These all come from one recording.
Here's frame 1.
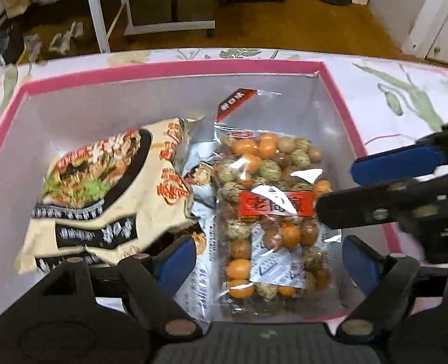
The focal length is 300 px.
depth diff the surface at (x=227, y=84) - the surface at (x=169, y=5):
-0.905 m
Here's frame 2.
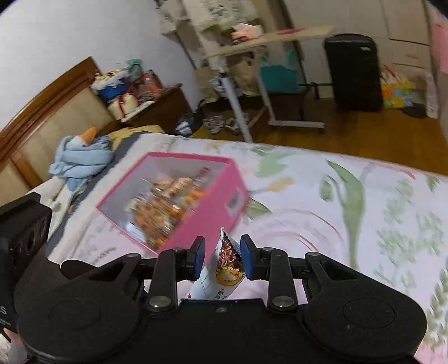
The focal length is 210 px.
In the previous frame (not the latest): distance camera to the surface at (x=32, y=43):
1.063 m
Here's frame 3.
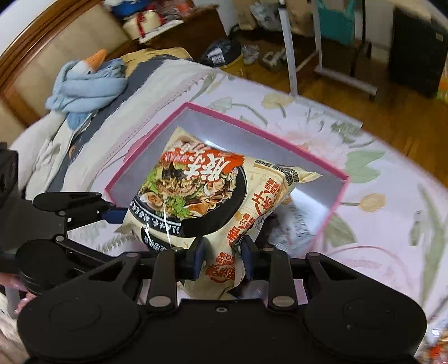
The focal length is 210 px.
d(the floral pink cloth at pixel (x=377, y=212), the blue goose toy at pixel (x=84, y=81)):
0.927 m
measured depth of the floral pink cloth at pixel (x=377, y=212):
0.225 m
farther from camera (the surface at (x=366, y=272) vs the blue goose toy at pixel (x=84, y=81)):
the blue goose toy at pixel (x=84, y=81)
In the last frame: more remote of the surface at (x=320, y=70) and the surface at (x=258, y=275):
the surface at (x=320, y=70)
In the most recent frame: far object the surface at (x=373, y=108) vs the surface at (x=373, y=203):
the surface at (x=373, y=108)
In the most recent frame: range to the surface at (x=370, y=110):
0.778 m
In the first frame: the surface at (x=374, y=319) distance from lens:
0.058 m
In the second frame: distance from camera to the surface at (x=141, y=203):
0.395 m
